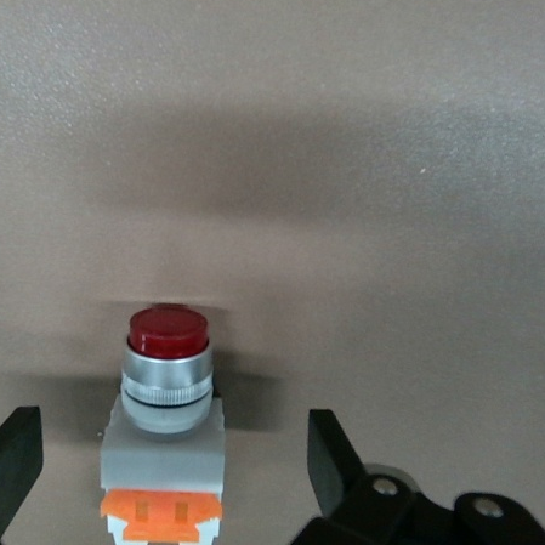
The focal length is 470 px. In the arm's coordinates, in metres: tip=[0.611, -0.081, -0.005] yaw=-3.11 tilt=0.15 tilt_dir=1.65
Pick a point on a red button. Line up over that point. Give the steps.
Red button: pixel (165, 418)
Going straight down, the gripper lands at: (174, 436)
Offset right in the image ~ 0.000 m
Offset up in the image ~ 0.023 m
Image right, in the arm's axes = (cos(yaw), sin(yaw)) = (cos(-3.11), sin(-3.11)) = (-1.000, -0.032)
Image up, in the arm's axes = (-sin(yaw), cos(yaw)) = (0.032, -1.000)
Move = offset right * image right + offset up * image up = 0.000 * (-1.000, -0.032) + 0.023 * (0.032, -1.000) = (0.001, -0.023) m
New position = tip + move = (0.611, -0.081) + (0.001, -0.023) = (0.612, -0.104) m
Distance to move = sqrt(0.001**2 + (-0.023)**2) = 0.023 m
Lined up to begin with (within 0.02 m)? 0.023 >= 0.02, so no
